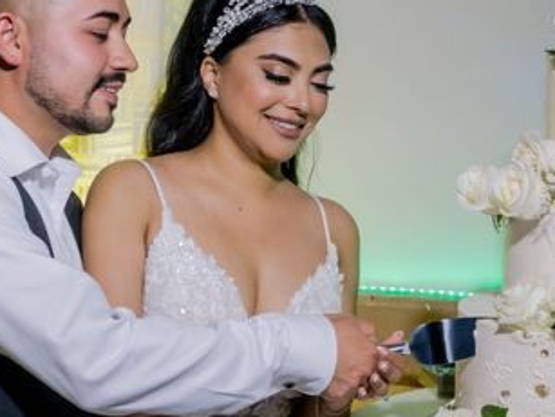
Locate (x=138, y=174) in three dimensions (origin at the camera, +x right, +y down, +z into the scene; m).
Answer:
(-0.30, -0.07, 2.45)

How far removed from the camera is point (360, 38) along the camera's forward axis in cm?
469

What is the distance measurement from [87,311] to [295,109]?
31.4 inches

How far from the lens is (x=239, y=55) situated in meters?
2.50

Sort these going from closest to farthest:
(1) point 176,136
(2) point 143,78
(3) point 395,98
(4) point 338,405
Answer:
(4) point 338,405
(1) point 176,136
(2) point 143,78
(3) point 395,98

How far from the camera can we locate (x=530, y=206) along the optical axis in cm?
238

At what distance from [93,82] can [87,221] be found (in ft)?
1.13

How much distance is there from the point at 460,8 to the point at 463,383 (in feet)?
7.78

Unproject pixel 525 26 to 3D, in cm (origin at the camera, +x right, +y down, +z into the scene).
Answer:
(98, -72, 449)

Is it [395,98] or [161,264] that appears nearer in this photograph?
[161,264]

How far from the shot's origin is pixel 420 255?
185 inches

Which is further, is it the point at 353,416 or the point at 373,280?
the point at 373,280

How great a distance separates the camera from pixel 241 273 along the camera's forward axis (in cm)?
247

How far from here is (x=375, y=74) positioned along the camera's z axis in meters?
4.70

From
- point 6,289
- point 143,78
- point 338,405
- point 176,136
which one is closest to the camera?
point 6,289

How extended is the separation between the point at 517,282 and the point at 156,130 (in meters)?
0.90

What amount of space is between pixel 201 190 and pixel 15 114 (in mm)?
534

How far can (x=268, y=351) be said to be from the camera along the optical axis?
2.04m

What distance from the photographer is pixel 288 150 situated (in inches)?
99.5

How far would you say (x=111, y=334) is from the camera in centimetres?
189

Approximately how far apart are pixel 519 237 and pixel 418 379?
1.95 metres

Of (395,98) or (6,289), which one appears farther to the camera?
(395,98)

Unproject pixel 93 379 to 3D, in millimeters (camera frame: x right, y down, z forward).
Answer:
(-301, 280, 1866)
